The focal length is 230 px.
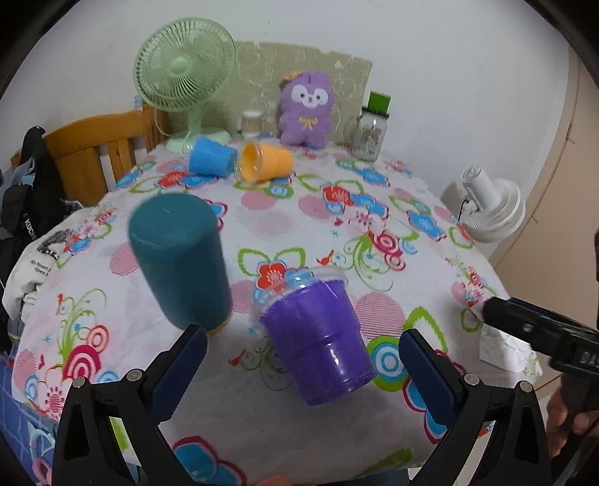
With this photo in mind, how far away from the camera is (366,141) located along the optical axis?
0.497m

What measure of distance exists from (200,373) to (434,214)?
0.465 m

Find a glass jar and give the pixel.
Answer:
[371,131]

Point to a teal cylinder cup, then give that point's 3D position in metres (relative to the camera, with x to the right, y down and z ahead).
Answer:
(180,258), at (-0.064, -0.001, 0.111)

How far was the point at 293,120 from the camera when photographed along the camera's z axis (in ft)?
1.597

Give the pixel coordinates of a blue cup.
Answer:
[212, 156]

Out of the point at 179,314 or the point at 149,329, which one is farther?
the point at 149,329

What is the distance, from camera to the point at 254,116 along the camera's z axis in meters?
0.508

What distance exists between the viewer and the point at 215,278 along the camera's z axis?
14.2cm

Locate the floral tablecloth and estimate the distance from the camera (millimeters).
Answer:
[337, 224], 314 millimeters

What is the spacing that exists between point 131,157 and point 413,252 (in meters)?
0.807

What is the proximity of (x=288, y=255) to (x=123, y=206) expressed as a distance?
28.4 cm

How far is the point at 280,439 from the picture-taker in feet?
0.420

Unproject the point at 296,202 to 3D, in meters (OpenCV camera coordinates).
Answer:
(-0.007, -0.088, 0.340)

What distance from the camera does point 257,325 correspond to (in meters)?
0.193

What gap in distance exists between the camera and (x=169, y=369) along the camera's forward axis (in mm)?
71

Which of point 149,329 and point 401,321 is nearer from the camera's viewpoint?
point 149,329

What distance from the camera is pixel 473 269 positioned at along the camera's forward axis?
298mm

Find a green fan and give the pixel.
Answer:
(185, 71)

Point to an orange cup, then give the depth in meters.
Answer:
(264, 162), 0.322 meters

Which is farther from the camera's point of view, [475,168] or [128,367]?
[475,168]

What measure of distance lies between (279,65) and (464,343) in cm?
70.4

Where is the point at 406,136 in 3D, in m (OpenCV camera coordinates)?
(0.342, -0.406, 0.614)
